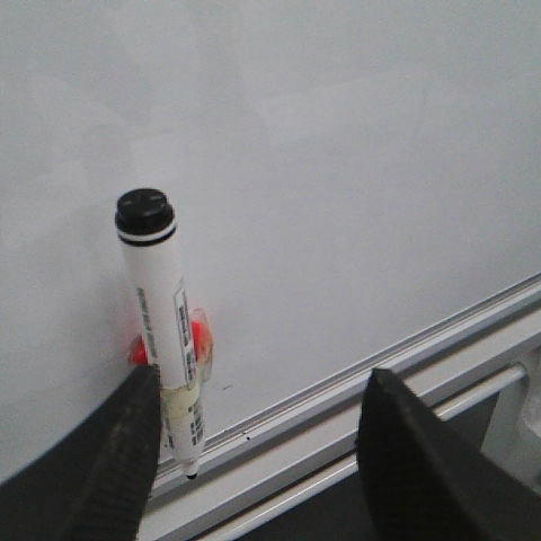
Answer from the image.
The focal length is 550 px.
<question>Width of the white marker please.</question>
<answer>1.4 cm</answer>
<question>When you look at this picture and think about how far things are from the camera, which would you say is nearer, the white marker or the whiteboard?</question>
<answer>The white marker</answer>
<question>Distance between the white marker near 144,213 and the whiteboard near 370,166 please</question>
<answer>9.3 cm</answer>
